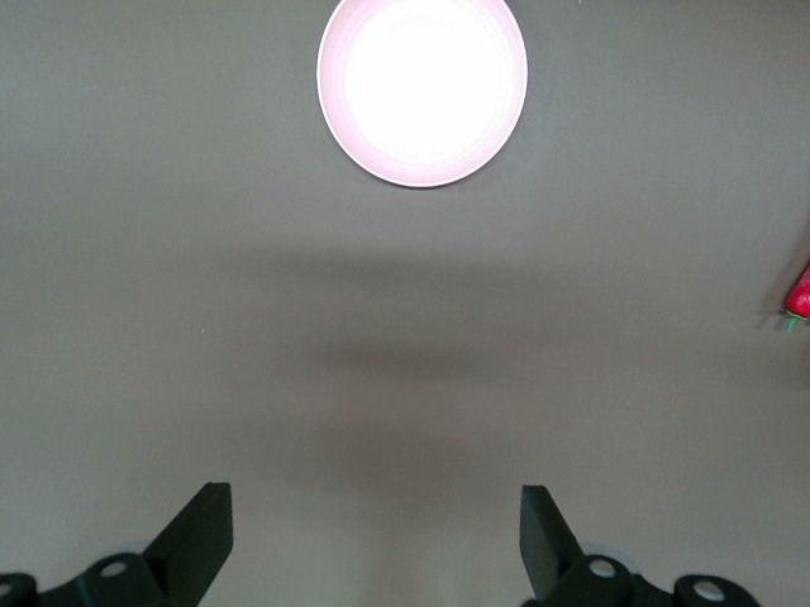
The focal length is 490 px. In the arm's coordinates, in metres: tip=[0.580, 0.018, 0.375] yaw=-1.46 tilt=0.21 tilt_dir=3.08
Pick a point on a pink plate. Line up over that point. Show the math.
Pink plate: pixel (423, 76)
Spot straight below the gripper: (411, 265)
Offset right in the image ≈ 0.016 m
Offset up in the image ≈ 0.185 m
Image right, in the arm's axes = (cos(yaw), sin(yaw)) = (cos(-1.46), sin(-1.46)) = (0.111, -0.994)
Image up, in the arm's axes = (-sin(yaw), cos(yaw)) = (0.994, 0.111)
Move = offset right × image right + offset up × image up = 0.016 × (0.111, -0.994) + 0.185 × (0.994, 0.111) = (0.186, 0.005) m
New position = tip + move = (0.580, 0.018) + (0.186, 0.005) = (0.766, 0.023) m
Length of the move = √(0.186² + 0.005²) = 0.186 m
Already lined up (within 0.02 m)? 0.186 ≥ 0.02, so no
